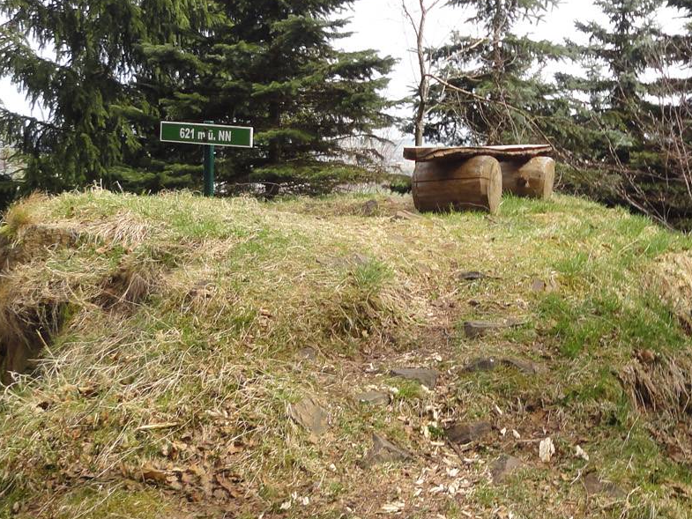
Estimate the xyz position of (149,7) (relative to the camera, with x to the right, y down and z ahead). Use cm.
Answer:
(-335, -449, 1216)

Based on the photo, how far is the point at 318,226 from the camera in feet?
20.5

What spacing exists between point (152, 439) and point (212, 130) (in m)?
4.40

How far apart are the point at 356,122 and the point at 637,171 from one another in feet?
17.4

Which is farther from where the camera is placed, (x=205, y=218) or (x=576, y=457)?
(x=205, y=218)

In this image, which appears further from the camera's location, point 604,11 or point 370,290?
point 604,11

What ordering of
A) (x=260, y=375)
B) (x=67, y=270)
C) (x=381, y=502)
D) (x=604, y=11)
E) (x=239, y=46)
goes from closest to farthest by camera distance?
(x=381, y=502), (x=260, y=375), (x=67, y=270), (x=239, y=46), (x=604, y=11)

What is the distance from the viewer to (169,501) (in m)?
3.49

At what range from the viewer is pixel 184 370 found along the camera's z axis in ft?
13.7

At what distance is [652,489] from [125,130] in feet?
36.4

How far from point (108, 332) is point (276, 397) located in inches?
51.7

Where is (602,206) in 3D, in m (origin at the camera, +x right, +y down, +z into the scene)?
(3.45, -0.69, 8.43)

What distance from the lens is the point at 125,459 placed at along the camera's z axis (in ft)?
12.1

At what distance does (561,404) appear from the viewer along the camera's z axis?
3.78 meters

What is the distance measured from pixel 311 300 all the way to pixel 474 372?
1.21 metres

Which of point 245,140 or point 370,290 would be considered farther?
point 245,140

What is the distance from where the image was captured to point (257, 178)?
483 inches

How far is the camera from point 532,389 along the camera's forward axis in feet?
12.9

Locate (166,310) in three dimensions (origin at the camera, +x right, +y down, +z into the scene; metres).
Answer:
(-1.08, 0.28, 4.69)

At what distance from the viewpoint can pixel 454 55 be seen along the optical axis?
14.1 metres

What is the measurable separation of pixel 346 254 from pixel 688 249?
302 centimetres

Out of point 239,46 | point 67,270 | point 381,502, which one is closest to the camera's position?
point 381,502

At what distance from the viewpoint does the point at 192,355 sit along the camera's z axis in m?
4.27
